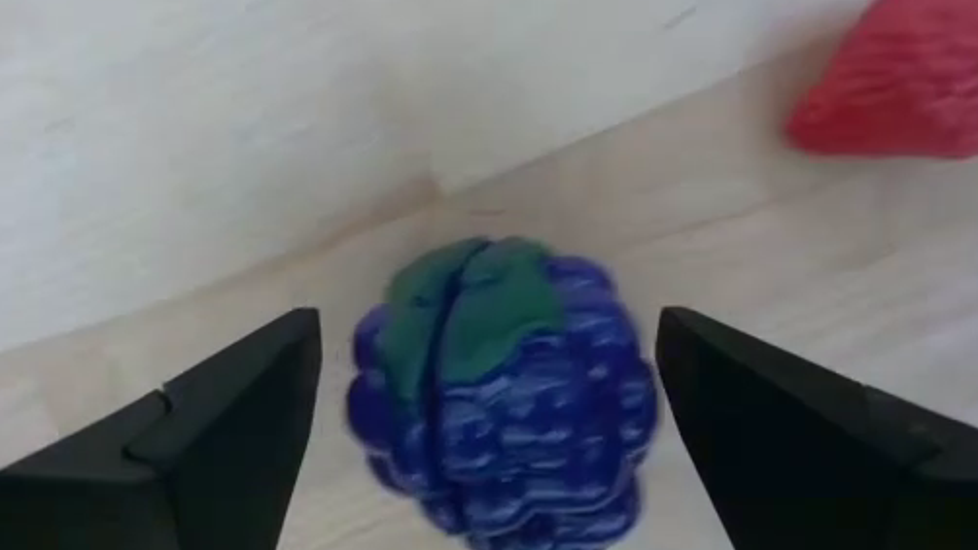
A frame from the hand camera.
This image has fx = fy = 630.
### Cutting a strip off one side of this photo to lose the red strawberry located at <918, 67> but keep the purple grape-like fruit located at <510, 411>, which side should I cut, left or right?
right

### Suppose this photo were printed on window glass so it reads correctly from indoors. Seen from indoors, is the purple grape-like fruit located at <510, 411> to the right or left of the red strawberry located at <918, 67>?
left

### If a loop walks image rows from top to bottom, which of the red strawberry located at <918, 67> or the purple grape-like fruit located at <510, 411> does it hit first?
the red strawberry

